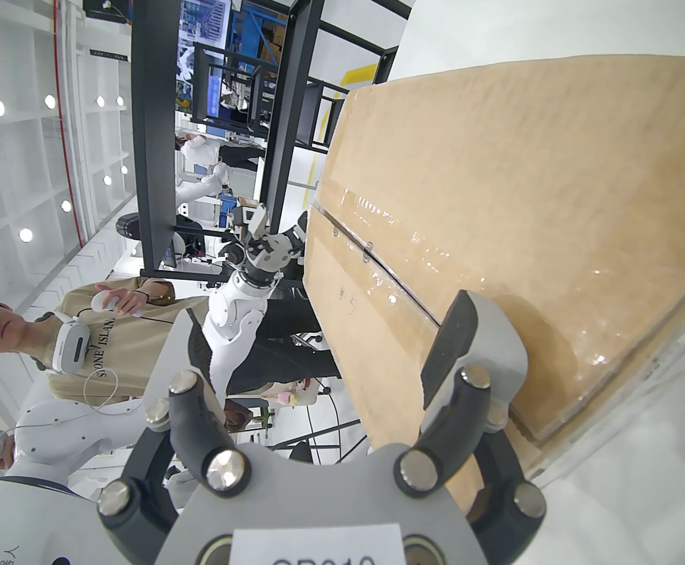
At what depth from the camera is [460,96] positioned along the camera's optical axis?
0.118 meters

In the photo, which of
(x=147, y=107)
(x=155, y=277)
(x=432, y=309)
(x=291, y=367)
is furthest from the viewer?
(x=291, y=367)

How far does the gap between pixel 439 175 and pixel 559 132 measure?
5.3 cm

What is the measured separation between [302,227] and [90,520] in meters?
0.516

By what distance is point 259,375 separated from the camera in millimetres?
970

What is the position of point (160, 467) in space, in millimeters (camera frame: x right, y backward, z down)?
(-48, -67, 51)

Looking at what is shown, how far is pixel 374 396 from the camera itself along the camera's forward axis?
0.184 m

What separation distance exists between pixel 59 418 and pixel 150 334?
45.0 cm

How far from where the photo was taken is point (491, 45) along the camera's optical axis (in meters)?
0.282

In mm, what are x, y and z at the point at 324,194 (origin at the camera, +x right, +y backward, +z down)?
(-16, -296, -95)

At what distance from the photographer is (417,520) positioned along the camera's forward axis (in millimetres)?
48

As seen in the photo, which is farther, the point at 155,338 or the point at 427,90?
the point at 155,338

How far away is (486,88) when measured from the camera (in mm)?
106

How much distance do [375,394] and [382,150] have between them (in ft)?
0.560

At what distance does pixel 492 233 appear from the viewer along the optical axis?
0.099 m

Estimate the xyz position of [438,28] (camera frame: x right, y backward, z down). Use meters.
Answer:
(0.154, -0.369, -0.385)

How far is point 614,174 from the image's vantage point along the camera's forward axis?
66mm

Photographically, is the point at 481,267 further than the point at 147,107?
No

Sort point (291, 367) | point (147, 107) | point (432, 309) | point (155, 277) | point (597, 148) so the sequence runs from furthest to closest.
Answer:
point (291, 367)
point (155, 277)
point (147, 107)
point (432, 309)
point (597, 148)

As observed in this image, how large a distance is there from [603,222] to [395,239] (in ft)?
0.317

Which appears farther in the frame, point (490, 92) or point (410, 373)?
point (410, 373)

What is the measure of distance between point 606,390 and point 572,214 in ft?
0.174

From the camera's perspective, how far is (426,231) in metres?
0.132
